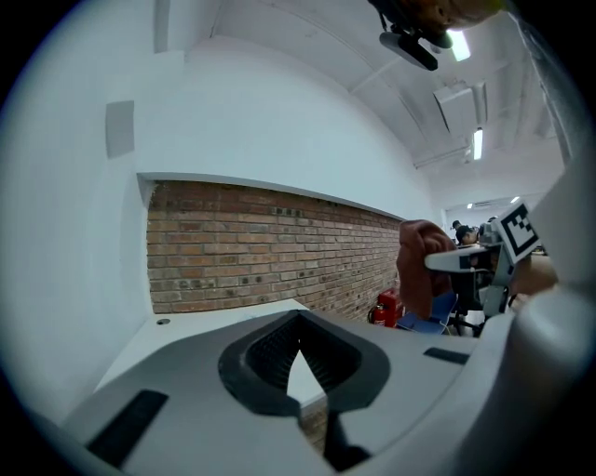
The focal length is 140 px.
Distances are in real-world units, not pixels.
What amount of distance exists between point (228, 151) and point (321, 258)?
886 mm

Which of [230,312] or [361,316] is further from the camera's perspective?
[361,316]

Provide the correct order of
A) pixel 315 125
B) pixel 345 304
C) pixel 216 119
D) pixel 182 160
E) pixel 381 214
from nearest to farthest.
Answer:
1. pixel 182 160
2. pixel 216 119
3. pixel 315 125
4. pixel 345 304
5. pixel 381 214

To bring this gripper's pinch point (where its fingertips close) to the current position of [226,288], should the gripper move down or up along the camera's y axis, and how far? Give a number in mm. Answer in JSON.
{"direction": "down", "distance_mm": 214}

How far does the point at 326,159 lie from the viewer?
3.013ft

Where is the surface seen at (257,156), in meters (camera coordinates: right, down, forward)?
(-0.214, -0.433, 0.667)

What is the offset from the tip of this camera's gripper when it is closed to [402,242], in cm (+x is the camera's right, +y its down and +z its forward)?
(18.8, -4.6, 11.8)

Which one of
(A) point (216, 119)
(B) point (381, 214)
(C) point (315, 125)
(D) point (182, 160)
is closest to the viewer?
(D) point (182, 160)

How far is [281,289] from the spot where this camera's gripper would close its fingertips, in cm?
77.7

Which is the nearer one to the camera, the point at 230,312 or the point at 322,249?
the point at 230,312

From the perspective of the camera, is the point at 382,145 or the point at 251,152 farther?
the point at 382,145

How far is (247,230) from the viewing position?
30.12 inches

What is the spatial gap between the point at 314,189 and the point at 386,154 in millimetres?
1484

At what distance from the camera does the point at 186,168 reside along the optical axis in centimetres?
49.4

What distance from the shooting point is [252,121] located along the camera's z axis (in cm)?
65.8

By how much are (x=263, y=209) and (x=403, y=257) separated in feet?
2.476

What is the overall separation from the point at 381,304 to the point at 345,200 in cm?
119.9

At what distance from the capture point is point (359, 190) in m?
1.091

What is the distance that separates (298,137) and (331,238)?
0.763 meters

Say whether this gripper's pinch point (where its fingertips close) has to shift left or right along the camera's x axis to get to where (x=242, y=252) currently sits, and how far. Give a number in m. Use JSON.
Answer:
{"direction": "left", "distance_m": 0.312}

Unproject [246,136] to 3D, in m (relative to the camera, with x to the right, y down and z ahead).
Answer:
(-0.280, -0.555, 0.638)

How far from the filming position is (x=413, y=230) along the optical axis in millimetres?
209

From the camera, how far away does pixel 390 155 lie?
1609 millimetres

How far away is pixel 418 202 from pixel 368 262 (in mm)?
1936

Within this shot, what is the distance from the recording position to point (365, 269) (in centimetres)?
126.8

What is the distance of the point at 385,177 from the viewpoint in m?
1.391

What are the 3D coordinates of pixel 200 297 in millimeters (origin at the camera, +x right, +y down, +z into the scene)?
(-496, 305, 603)
